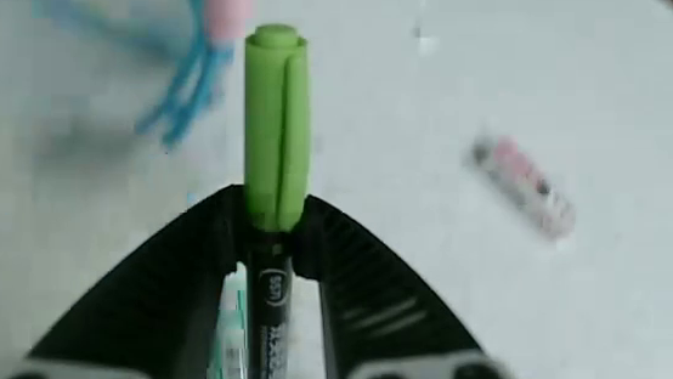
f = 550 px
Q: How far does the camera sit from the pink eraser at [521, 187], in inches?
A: I'd estimate 12.3 in.
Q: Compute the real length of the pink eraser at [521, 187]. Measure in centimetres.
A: Maybe 7.3 cm.
